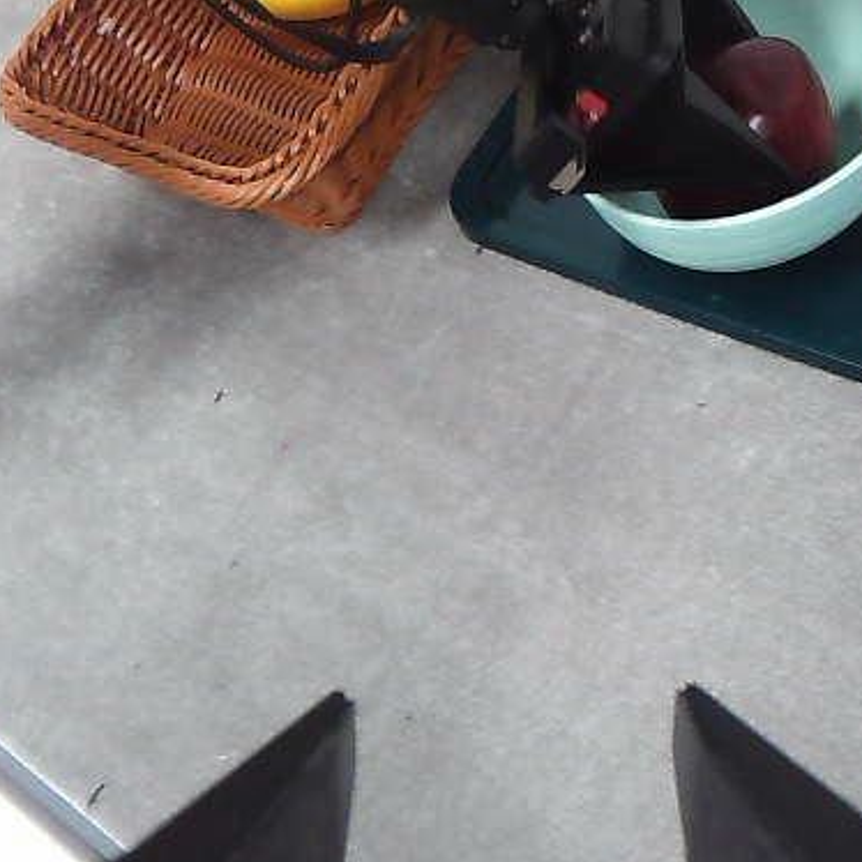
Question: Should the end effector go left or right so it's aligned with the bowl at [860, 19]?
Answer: right

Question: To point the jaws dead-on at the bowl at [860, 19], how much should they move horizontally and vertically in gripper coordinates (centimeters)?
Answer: right: 11.5 cm, then up: 8.7 cm

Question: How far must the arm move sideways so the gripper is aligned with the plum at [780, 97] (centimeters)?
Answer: right: 8.3 cm

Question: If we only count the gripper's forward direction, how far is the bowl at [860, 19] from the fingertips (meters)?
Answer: around 0.271 m

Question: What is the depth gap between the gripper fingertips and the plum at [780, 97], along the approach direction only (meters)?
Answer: around 0.237 m

